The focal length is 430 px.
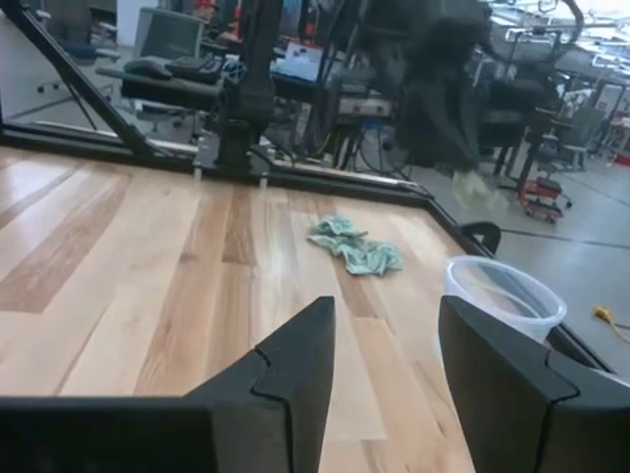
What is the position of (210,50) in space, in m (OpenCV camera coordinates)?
(-0.651, -1.170, 2.734)

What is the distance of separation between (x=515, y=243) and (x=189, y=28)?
2761 mm

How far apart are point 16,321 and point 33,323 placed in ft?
0.039

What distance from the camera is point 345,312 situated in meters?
0.430

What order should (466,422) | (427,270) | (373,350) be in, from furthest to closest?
(427,270), (373,350), (466,422)

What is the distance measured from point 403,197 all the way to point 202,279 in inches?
18.15

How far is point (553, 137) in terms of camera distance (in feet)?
14.576

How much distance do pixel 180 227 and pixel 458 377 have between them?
48.3 centimetres

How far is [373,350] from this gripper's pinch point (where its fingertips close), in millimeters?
289

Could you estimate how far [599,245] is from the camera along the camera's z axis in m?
3.523

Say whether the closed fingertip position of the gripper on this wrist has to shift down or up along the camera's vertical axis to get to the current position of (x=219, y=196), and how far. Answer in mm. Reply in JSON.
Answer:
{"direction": "up", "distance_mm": 79}

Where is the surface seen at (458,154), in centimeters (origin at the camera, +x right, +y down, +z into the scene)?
(10.8, -6.2, 31.2)

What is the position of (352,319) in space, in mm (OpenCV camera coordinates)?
(38, 82, 420)

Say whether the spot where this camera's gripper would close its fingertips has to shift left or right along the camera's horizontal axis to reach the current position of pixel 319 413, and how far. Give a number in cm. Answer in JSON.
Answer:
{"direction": "left", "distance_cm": 1.8}

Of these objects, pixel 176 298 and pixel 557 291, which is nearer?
pixel 176 298

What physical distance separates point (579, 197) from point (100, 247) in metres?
5.339

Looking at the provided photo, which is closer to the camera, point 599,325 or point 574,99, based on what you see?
point 599,325

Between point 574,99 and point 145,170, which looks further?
point 574,99

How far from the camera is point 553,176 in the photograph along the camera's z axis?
455.6cm

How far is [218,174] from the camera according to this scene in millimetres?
710

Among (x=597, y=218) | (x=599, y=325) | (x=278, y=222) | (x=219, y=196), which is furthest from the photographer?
(x=597, y=218)

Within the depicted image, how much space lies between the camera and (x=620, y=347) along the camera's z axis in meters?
2.116

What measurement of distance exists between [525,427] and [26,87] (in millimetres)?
4368

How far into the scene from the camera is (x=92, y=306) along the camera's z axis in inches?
14.50

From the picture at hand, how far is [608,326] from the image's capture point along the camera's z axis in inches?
90.47

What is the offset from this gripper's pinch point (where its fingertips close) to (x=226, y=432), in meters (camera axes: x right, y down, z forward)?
(-0.027, -0.001, -0.069)

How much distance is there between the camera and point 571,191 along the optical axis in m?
4.727
